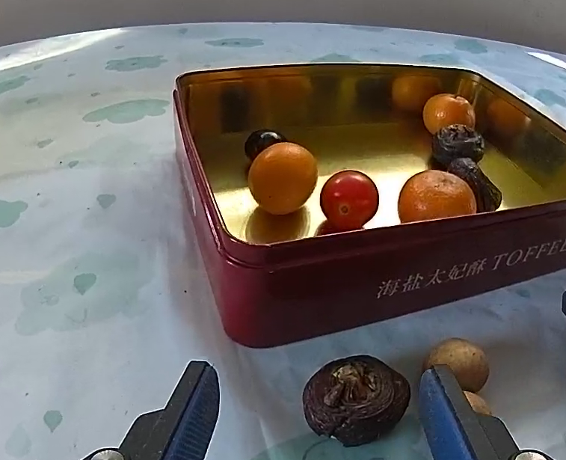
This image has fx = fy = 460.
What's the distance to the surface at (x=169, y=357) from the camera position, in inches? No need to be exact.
7 inches.
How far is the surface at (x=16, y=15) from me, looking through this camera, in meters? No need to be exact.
0.58 meters.
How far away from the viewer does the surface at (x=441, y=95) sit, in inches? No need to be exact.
13 inches.
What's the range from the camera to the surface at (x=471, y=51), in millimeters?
568 millimeters.
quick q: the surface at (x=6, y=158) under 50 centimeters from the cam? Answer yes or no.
Yes.
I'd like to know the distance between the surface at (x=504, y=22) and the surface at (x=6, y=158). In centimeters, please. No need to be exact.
81 centimeters.
